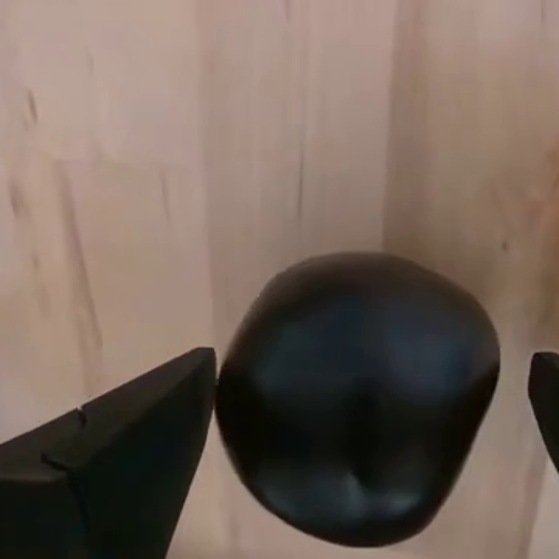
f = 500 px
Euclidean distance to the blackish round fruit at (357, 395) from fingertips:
2cm.
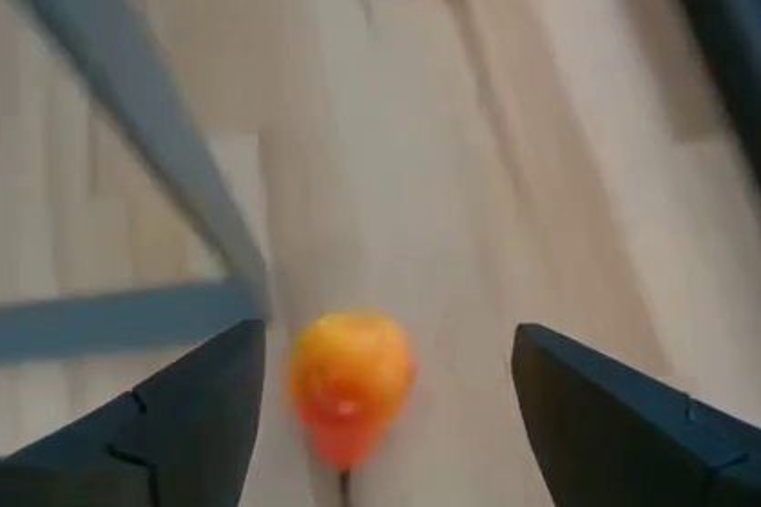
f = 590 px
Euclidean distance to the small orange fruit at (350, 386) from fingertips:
2cm.
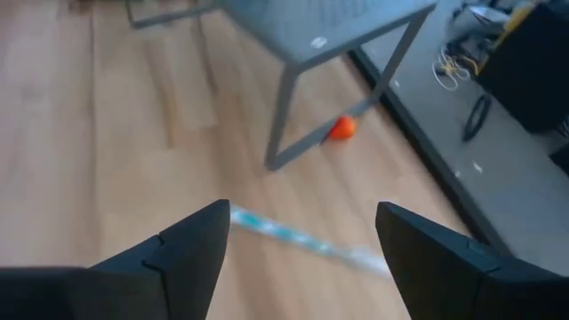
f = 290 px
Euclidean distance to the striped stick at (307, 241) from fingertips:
19cm.
